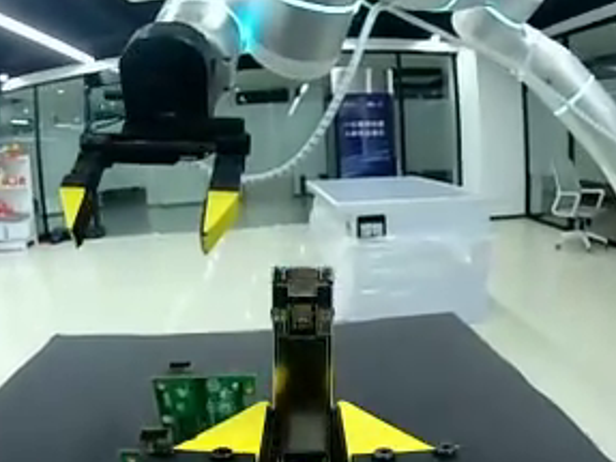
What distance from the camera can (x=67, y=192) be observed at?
0.960 feet

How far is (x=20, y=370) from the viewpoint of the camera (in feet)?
1.826

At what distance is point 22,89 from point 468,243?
6039 mm

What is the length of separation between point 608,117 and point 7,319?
3.611 metres

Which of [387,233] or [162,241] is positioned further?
[162,241]

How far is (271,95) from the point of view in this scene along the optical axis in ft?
17.175

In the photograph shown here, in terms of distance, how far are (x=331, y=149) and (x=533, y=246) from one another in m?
2.568

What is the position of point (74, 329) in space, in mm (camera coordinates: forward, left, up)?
(2639, 1538, -642)

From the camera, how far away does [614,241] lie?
13.498 ft

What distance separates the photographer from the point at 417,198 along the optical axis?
2433 mm

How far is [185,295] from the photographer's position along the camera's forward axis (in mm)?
3273

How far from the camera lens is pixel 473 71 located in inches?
200.01

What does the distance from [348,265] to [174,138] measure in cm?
209.1

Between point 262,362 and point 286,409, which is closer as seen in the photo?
point 286,409

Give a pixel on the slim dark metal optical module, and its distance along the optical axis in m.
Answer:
(305,362), 0.109 m

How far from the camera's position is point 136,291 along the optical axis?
11.225 feet

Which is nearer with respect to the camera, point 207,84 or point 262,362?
point 207,84

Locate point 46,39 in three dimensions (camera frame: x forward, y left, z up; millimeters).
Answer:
(3995, 2844, 2077)
